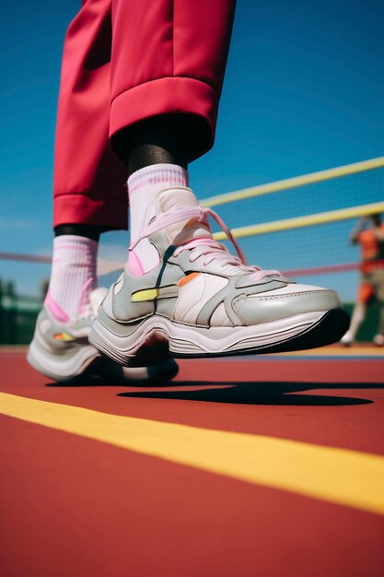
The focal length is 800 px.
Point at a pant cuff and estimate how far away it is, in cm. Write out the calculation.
Location: (167, 104)
Endpoints: (111, 104), (217, 104)
Size in the image = 217 - 111 = 106 px
Physical size ≈ 12.1 cm
Distance from the camera = focal length × physical size / size in the image = 800 × 12.1 / 106 = 91.3 cm
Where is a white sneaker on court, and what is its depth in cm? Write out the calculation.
Location: (207, 294)
Endpoints: (121, 277), (347, 323)
Size in the image = √((347 - 121)² + (323 - 277)²) = 231 px
Physical size ≈ 25.8 cm
Distance from the camera = focal length × physical size / size in the image = 800 × 25.8 / 231 = 89.4 cm
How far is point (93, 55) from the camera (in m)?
1.20
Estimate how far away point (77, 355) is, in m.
1.14
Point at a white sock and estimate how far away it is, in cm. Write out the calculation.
Location: (72, 276)
Endpoints: (64, 322), (77, 236)
Size in the image = √((77 - 64)² + (322 - 236)²) = 87 px
Physical size ≈ 13.2 cm
Distance from the camera = focal length × physical size / size in the image = 800 × 13.2 / 87 = 121.4 cm
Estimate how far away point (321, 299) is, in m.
0.81
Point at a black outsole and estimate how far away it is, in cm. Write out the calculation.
Location: (297, 342)
Endpoints: (174, 357), (347, 325)
Size in the image = √((347 - 174)² + (357 - 325)²) = 176 px
Physical size ≈ 17.8 cm
Distance from the camera = focal length × physical size / size in the image = 800 × 17.8 / 176 = 80.9 cm
